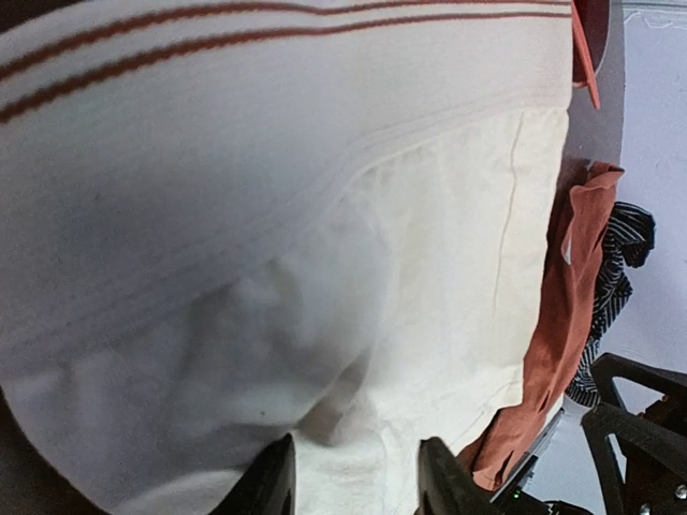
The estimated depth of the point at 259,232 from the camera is seven centimetres.
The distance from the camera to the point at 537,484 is sixty centimetres.
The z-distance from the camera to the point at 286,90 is six centimetres.
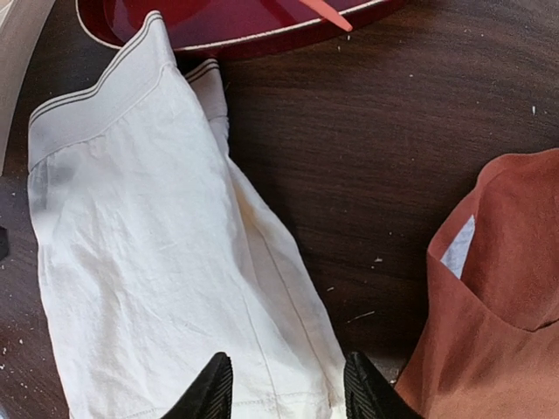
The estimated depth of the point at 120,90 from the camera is fourteen centimetres.
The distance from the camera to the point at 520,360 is ten centimetres.
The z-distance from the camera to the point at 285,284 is twelve centimetres.
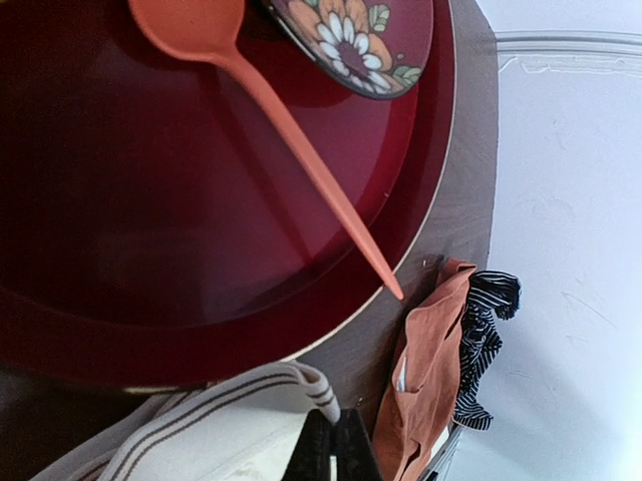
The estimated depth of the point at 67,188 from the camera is seven centimetres.
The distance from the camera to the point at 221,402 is nine centimetres.
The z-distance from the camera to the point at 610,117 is thirty-six centimetres.
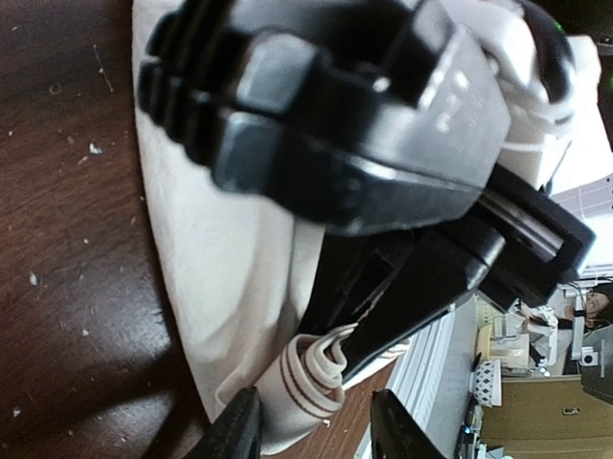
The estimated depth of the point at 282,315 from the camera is twelve centimetres.
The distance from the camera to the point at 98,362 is seven centimetres.
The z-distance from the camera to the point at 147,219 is nine centimetres.
